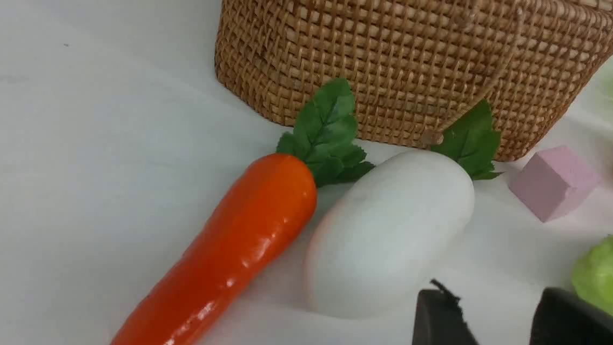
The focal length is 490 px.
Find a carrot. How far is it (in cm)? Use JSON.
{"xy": [261, 215], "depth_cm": 21.5}
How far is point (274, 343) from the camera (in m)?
0.213
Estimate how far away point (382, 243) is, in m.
0.213
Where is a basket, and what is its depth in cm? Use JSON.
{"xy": [429, 55], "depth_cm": 29.1}
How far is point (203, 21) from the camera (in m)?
0.386
